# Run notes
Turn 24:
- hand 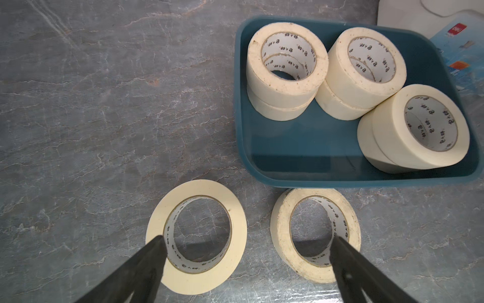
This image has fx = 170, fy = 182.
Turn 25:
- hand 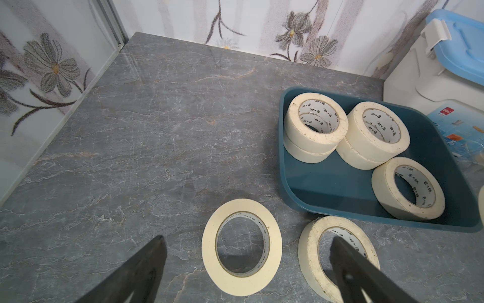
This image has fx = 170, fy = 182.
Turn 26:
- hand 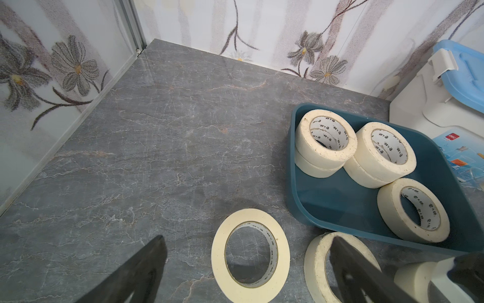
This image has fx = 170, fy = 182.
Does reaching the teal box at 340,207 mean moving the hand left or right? Going by the photo, right.
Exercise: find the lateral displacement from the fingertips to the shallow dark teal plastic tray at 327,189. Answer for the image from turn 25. Just about 16.0 centimetres right.
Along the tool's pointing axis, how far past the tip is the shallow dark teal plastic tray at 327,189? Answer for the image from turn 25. Approximately 20.4 centimetres.
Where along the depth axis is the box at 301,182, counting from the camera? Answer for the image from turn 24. Around 19.2 centimetres.
